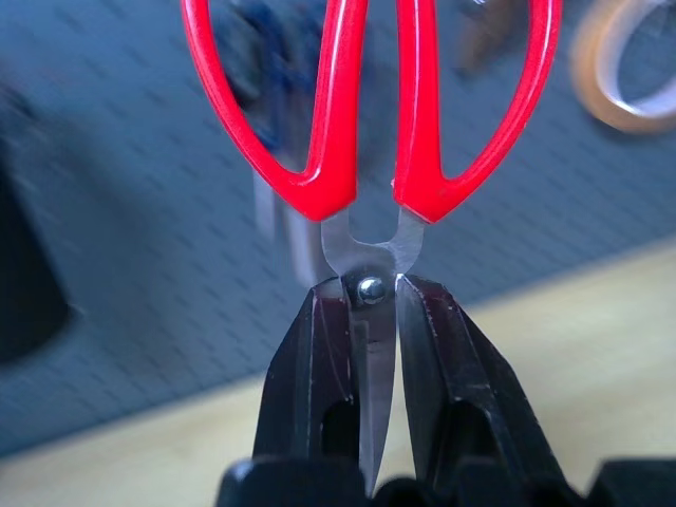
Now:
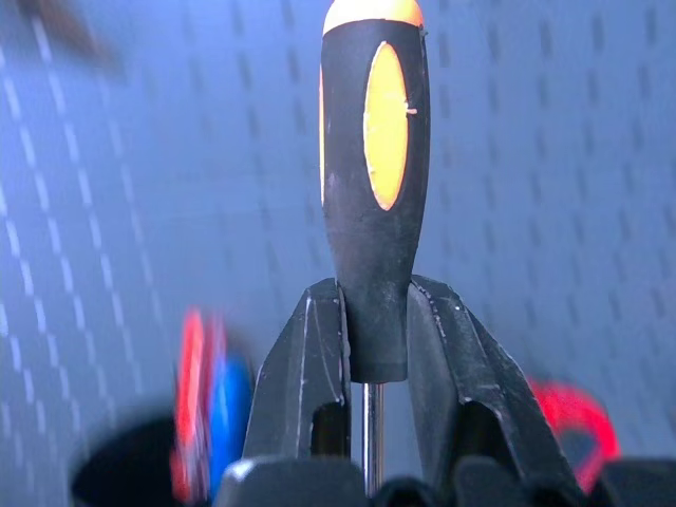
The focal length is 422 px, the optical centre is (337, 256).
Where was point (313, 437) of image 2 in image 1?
on the gripper
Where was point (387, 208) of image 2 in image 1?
moved
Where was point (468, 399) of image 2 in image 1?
on the gripper
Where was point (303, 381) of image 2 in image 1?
on the gripper
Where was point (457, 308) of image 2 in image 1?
on the gripper
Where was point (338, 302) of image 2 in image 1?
on the gripper
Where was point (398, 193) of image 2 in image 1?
moved
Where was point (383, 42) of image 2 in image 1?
out of view
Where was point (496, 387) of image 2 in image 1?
on the gripper
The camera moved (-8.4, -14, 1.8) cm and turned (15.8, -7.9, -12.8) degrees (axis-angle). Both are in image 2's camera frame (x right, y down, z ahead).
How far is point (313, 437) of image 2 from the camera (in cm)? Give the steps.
Same point in image 1: it moves with the camera, so can't triangulate
Estimated depth ≈ 6.1 cm
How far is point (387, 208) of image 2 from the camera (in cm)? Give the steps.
Same point in image 1: it moved, so can't triangulate
Estimated depth ≈ 8.8 cm
